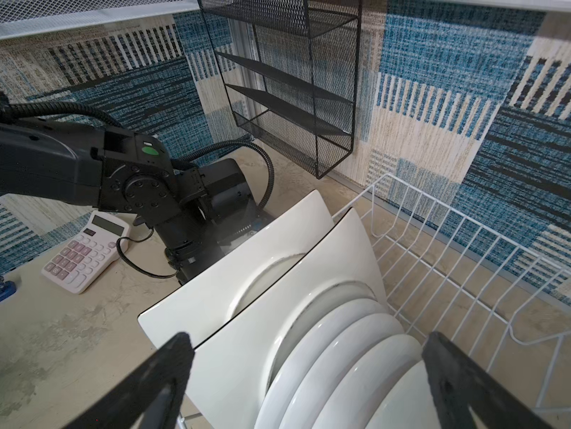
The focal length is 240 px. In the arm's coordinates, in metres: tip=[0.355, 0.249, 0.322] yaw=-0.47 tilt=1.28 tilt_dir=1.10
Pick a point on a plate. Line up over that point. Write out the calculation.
Plate: pixel (375, 326)
Spot straight below the gripper: (311, 415)
Error right in the picture ~ 0.064 m
Error up in the picture ~ 0.063 m
Picture right, in the arm's axes = (cos(yaw), sin(yaw)) = (cos(-0.47), sin(-0.47)) = (0.892, -0.453)
Picture up, in the arm's axes = (-sin(yaw), cos(yaw)) = (0.453, 0.892)
Move = error right * picture right + error up * picture up = 0.064 * (0.892, -0.453) + 0.063 * (0.453, 0.892) = (0.086, 0.027) m
Goal = tip + move = (0.355, 0.249) + (0.086, 0.027) = (0.441, 0.276) m
Length of the move = sqrt(0.086**2 + 0.027**2) = 0.090 m
Lined up already (within 0.02 m)? 0.090 >= 0.02, so no
